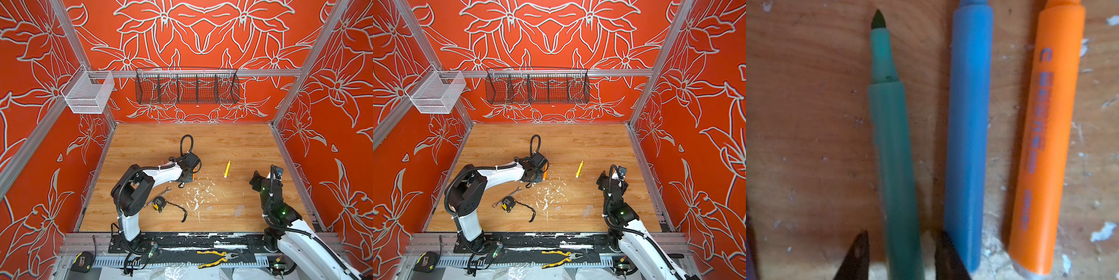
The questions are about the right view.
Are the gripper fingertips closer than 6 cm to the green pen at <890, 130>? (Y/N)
Y

